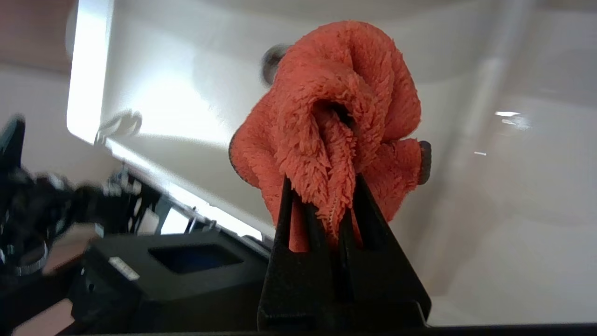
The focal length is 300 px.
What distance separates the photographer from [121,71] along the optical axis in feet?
1.82

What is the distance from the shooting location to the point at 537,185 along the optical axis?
0.27 meters

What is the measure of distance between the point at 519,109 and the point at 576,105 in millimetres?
39

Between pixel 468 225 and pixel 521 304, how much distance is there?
0.08 metres

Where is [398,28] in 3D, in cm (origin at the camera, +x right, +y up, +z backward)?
(11.5, 16.4, -34.7)

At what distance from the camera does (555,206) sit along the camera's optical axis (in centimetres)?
26.5

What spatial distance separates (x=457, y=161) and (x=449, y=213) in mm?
55

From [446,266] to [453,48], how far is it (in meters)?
0.22

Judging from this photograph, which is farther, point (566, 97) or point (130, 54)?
point (130, 54)

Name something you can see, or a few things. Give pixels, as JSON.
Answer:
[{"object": "fluffy red-orange microfibre towel", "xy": [336, 122]}]

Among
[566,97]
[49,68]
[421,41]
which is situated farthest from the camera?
[49,68]

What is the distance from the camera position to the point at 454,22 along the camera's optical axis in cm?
29.4

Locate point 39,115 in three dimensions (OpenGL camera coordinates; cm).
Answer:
(-109.3, 22.8, -125.2)

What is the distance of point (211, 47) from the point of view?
0.56 meters

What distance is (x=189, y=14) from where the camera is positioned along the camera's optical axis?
554mm

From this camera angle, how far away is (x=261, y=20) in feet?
1.58

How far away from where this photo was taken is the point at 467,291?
1.001ft

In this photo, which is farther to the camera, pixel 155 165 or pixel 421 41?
pixel 155 165
